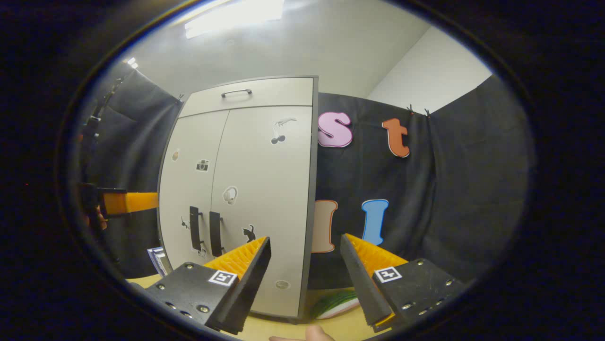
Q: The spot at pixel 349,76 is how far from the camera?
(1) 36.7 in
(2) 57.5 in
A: (2)
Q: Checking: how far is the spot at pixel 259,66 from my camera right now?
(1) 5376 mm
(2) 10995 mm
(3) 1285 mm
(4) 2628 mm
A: (3)
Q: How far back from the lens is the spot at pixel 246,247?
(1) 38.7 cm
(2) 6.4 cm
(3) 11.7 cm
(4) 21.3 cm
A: (3)
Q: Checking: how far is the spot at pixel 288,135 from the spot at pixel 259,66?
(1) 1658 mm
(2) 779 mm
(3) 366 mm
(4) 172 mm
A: (1)
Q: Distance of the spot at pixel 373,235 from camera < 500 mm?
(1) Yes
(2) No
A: (2)
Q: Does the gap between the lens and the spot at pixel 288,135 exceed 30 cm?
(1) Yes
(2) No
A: (1)
